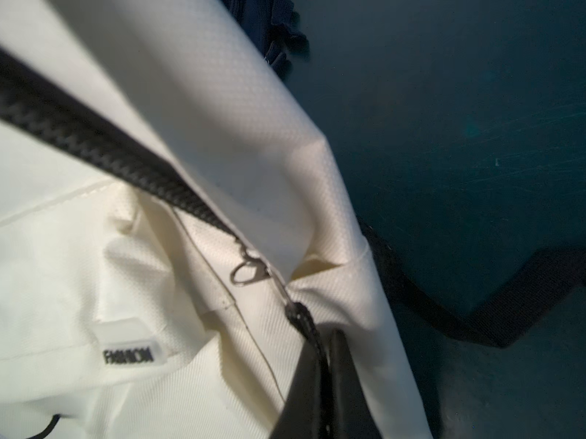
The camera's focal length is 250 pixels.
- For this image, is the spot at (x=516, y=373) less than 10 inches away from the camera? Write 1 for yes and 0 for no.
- 1
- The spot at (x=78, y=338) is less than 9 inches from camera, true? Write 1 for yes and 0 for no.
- 1
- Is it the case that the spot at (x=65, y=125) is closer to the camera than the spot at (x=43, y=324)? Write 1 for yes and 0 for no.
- 1
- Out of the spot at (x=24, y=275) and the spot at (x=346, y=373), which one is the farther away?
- The spot at (x=24, y=275)
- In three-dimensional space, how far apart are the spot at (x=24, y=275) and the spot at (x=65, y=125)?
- Roughly 4.2 inches
